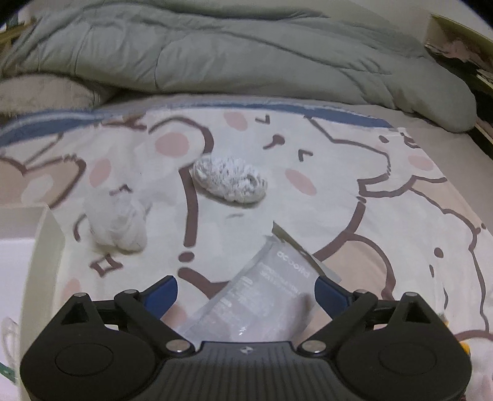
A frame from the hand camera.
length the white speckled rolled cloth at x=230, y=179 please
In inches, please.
3.3
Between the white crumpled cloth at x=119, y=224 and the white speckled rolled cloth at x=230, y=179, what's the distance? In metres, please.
0.117
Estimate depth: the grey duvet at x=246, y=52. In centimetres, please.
42.3
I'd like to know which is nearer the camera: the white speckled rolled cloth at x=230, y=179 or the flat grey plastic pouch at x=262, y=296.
flat grey plastic pouch
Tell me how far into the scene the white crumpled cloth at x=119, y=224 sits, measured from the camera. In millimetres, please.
180
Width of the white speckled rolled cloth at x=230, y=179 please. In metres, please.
0.046
